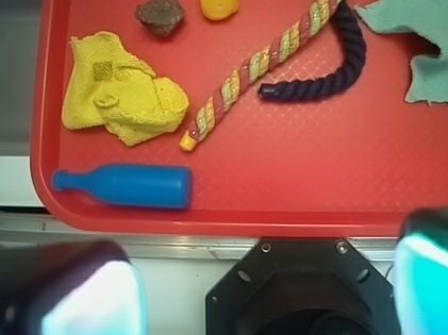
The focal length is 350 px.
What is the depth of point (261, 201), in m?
0.281
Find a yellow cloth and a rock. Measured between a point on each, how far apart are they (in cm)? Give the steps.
Yellow cloth: at (119, 91), depth ≈ 25.8 cm
Rock: at (161, 13), depth ≈ 27.4 cm
Offset across the image ≈ 6.9 cm
Depth offset = 27.4 − 25.8 = 1.6 cm
Total distance = √(offset across the image² + depth offset²) = √(6.9² + 1.6²) = 7.1 cm
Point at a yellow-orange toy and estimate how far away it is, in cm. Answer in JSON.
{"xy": [217, 0], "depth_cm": 27.5}
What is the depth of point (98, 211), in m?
0.272
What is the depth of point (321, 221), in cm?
27.0
